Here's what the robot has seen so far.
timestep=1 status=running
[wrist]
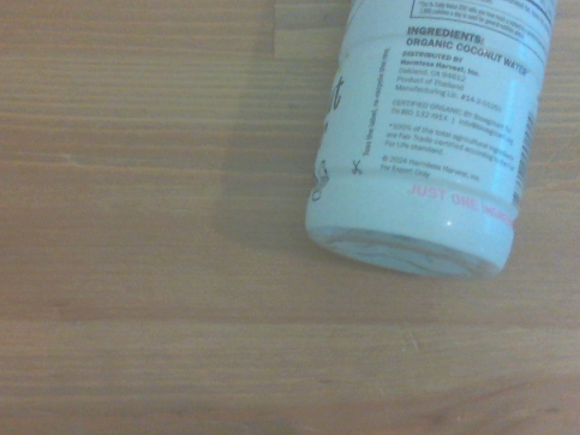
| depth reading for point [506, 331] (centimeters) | 26 |
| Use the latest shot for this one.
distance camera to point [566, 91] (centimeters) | 27 |
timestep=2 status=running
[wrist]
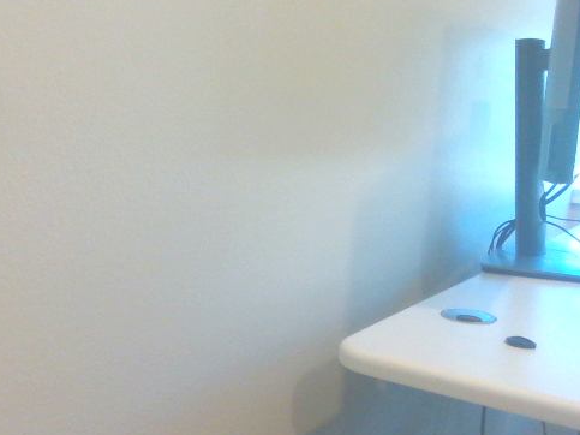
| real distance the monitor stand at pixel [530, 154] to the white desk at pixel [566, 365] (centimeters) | 57 |
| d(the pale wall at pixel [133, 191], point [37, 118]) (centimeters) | 11 |
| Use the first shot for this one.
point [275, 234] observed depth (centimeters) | 26 |
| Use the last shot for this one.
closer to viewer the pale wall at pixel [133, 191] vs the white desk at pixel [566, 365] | pale wall |
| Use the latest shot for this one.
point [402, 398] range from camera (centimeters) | 119 |
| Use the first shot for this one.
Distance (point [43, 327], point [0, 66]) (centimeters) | 10 |
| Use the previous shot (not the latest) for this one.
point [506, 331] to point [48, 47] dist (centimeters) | 20 |
